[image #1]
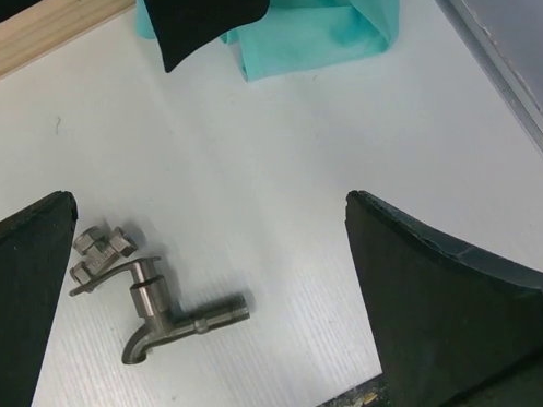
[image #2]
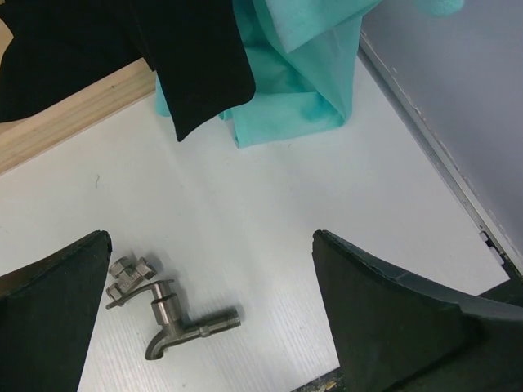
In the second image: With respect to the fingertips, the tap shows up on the left side of the frame.
